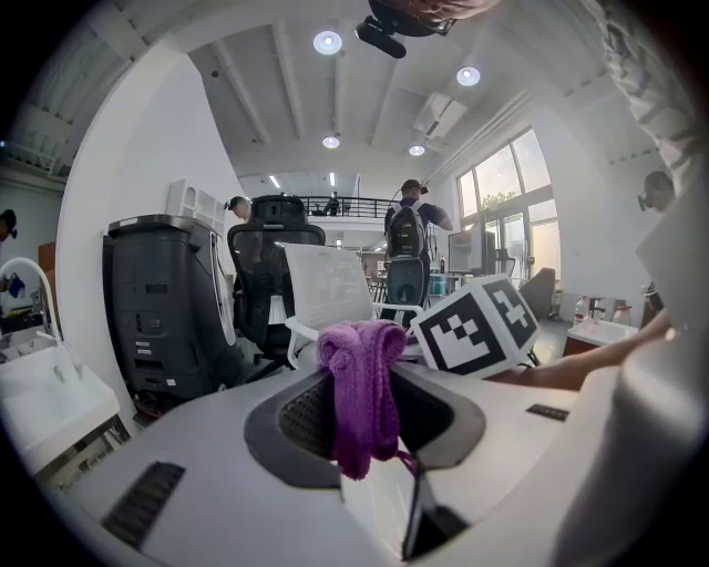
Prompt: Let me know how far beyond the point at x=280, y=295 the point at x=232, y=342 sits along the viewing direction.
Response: Along the viewing axis, the point at x=232, y=342 lies beyond the point at x=280, y=295 by 128 mm.

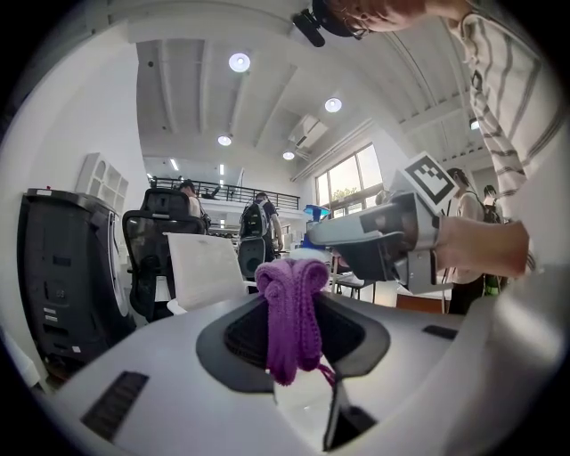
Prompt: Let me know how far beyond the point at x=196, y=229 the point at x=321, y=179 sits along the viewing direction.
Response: Along the viewing axis, the point at x=321, y=179 lies beyond the point at x=196, y=229 by 5364 mm.

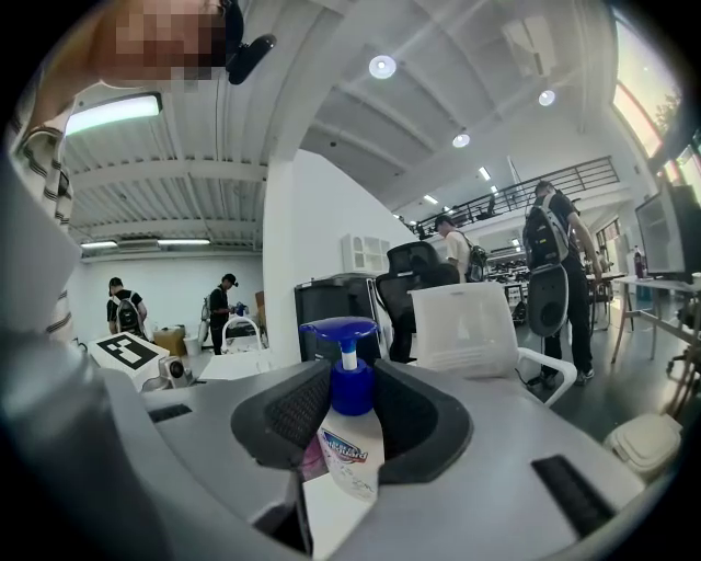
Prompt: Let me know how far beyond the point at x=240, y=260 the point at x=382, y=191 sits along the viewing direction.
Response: Along the viewing axis, the point at x=382, y=191 lies beyond the point at x=240, y=260 by 2728 mm.

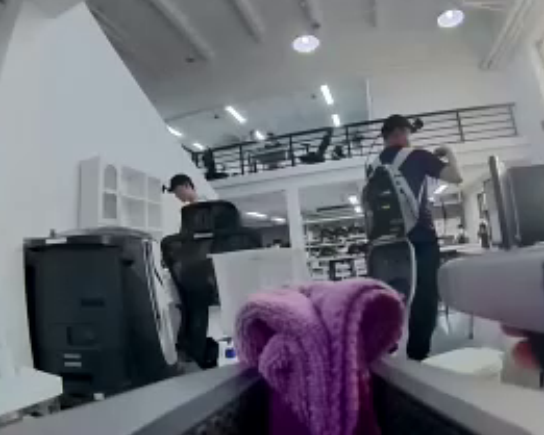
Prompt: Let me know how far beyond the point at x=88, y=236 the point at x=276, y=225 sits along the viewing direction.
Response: Along the viewing axis, the point at x=276, y=225 lies beyond the point at x=88, y=236 by 5709 mm.

